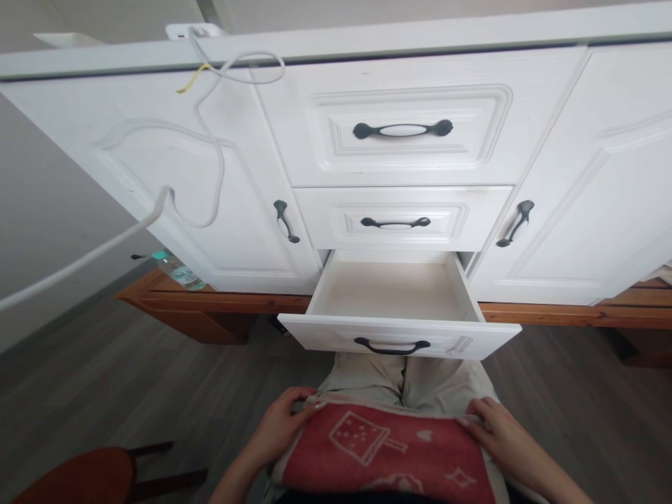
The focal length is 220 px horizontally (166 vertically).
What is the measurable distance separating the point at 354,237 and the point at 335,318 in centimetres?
35.1

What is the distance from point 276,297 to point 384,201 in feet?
1.919

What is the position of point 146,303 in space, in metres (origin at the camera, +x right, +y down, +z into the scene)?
(-0.700, 0.254, 0.937)

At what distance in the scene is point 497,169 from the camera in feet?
1.021

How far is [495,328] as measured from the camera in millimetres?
320

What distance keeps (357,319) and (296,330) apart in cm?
13.6

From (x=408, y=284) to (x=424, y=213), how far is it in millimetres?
296

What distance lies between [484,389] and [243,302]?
2.495 ft

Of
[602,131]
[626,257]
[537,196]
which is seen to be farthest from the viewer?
[626,257]

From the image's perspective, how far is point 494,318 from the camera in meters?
0.620

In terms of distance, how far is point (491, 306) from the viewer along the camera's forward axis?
62.3 centimetres

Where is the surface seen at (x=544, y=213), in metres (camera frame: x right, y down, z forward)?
(0.394, -0.097, 0.356)

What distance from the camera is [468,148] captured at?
0.297m

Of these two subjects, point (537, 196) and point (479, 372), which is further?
point (479, 372)

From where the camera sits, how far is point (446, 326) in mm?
344

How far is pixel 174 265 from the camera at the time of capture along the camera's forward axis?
2.807ft

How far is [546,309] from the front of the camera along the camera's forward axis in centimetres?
59.3

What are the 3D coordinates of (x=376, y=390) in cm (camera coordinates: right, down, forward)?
(8.2, 36.3, 42.8)

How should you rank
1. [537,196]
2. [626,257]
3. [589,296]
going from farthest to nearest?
[589,296] > [626,257] > [537,196]

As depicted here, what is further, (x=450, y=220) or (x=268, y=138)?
(x=450, y=220)

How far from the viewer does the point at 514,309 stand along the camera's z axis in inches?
23.96

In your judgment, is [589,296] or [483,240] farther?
[589,296]

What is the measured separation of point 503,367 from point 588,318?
48.4 centimetres
